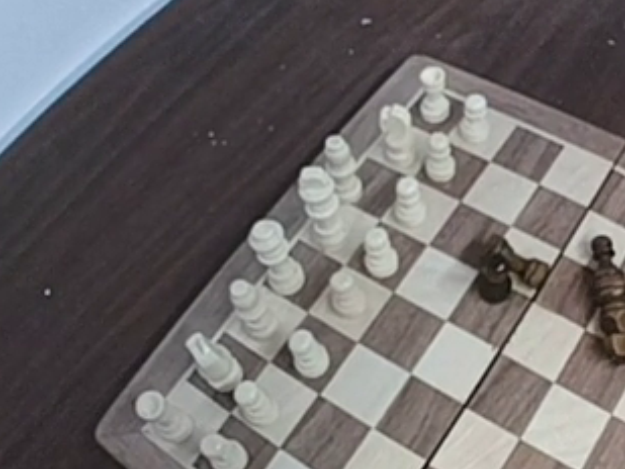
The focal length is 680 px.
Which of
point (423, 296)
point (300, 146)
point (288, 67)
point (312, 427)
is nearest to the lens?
point (312, 427)

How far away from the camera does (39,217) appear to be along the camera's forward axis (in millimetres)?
435

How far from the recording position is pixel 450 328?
309mm

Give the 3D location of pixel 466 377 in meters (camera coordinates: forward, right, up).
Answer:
(0.294, 0.068, -0.064)

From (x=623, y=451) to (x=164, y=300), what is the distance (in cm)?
25.4

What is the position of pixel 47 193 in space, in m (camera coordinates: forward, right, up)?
(0.446, -0.182, 0.029)

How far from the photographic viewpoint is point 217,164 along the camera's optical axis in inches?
16.71

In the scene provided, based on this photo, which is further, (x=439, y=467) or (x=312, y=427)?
(x=312, y=427)

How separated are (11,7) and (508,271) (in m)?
0.397

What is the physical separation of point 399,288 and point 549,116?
136mm

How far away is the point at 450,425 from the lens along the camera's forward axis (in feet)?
0.933

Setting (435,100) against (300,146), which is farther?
(300,146)

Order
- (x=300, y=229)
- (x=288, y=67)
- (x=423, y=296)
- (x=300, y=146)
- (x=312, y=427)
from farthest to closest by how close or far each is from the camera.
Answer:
(x=288, y=67), (x=300, y=146), (x=300, y=229), (x=423, y=296), (x=312, y=427)

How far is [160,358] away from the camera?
33.3cm

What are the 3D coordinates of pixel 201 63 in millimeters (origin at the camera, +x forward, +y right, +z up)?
(481, -82, 122)

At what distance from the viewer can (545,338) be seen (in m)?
0.296

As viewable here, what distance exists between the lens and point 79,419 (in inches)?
13.86

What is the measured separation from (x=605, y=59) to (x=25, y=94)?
428 millimetres

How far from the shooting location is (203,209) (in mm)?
408

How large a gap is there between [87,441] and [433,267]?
0.672 feet

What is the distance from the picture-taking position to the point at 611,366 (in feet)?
0.925

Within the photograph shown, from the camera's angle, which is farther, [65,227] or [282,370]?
[65,227]

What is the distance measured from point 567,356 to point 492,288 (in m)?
0.047
